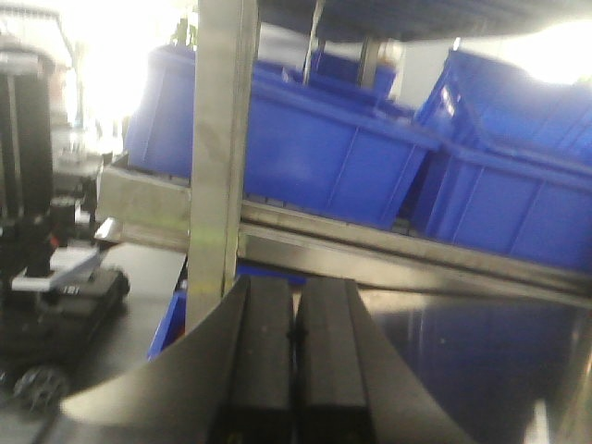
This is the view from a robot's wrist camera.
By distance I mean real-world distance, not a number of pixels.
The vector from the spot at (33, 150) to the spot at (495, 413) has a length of 109.2 centimetres.
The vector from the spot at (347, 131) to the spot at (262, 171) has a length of 14.0 centimetres.
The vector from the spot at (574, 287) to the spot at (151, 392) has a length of 80.3 centimetres.
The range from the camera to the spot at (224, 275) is 60.5 centimetres.
